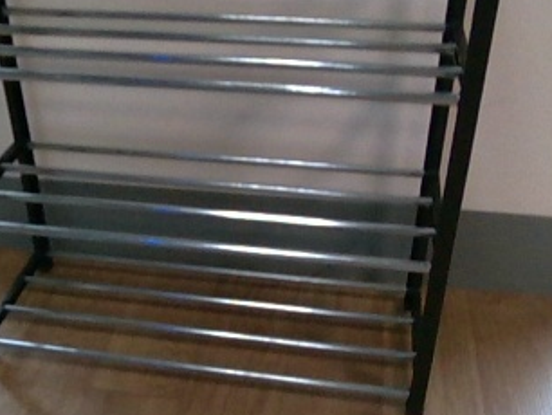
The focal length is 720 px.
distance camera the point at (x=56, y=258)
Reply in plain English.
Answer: The point at (x=56, y=258) lies at roughly 98.9 centimetres from the camera.
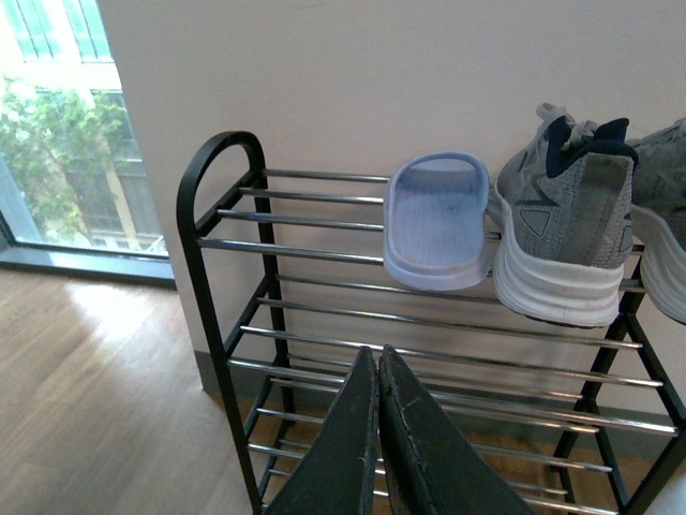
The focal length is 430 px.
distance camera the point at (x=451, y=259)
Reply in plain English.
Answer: The point at (x=451, y=259) lies at roughly 32.1 centimetres from the camera.
